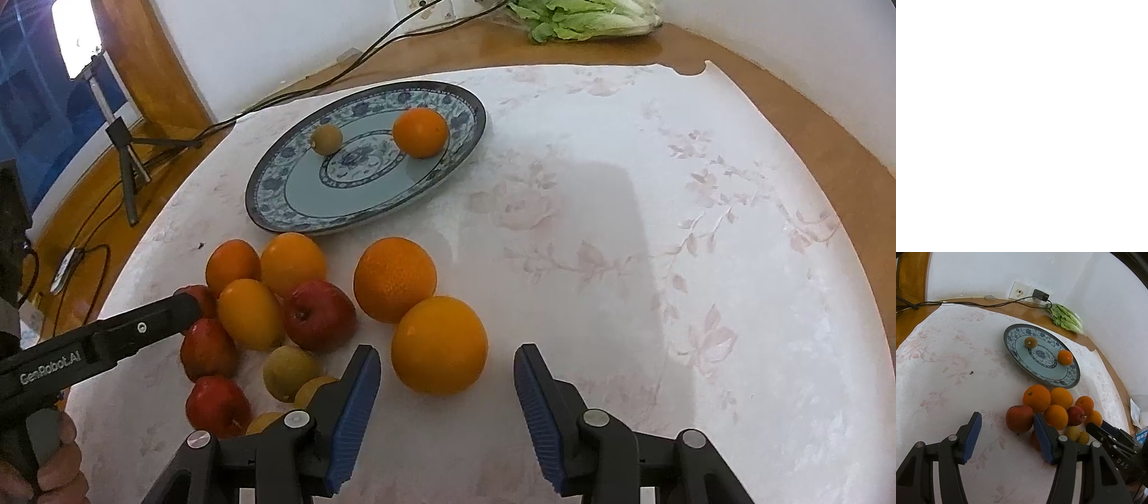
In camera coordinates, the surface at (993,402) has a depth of 140 millimeters.
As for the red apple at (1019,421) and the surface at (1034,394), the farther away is the surface at (1034,394).
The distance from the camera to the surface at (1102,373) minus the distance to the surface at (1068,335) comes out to -78 millimeters.
